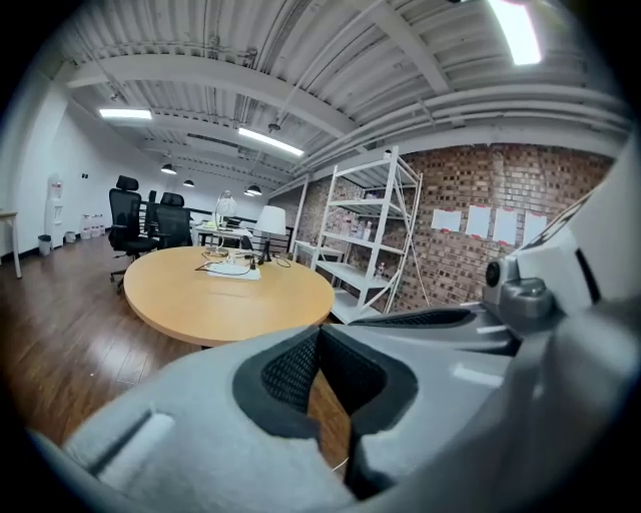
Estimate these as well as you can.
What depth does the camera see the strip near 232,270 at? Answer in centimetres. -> Around 60.6 cm.
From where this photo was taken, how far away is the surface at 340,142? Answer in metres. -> Around 2.187 m.
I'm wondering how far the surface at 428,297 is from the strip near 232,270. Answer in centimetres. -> Around 176.5 cm.
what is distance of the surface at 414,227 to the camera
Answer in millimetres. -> Around 1597 mm.
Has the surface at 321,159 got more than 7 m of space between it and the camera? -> No.
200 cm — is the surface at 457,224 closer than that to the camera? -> Yes.
